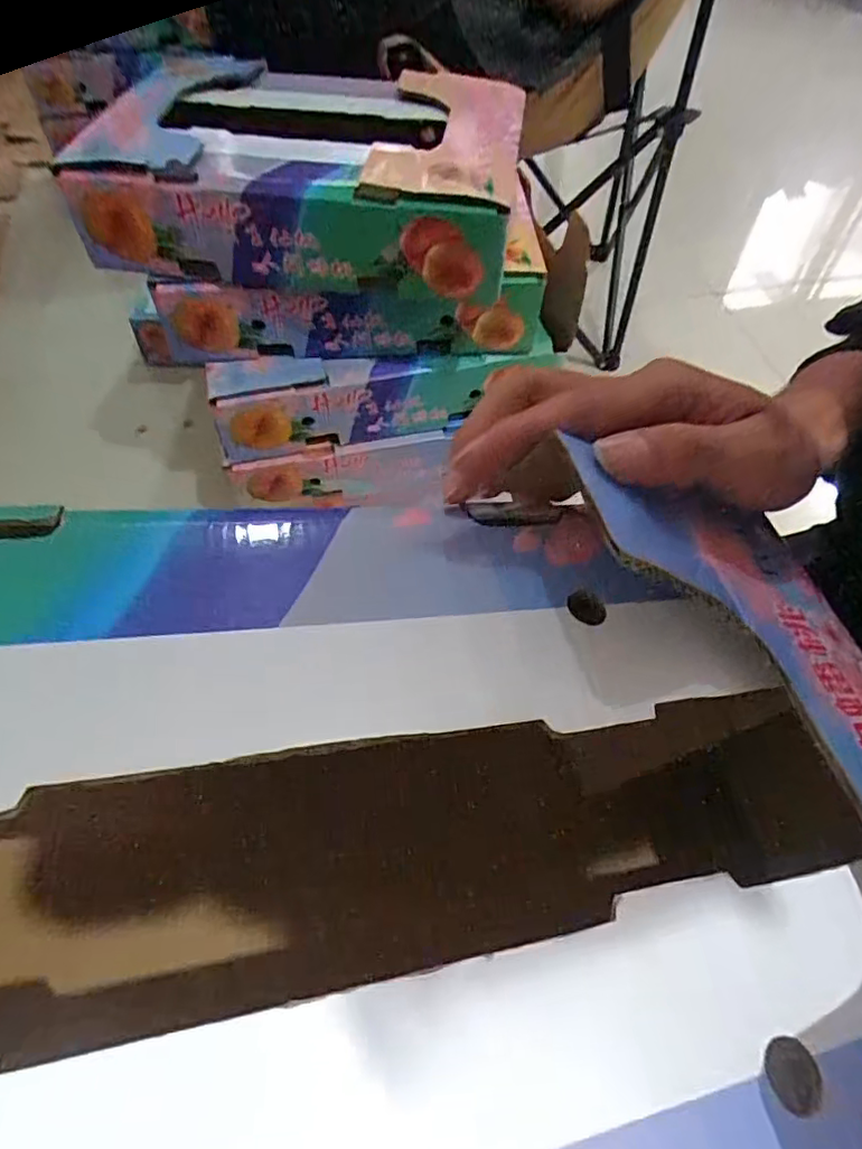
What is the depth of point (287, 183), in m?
0.590
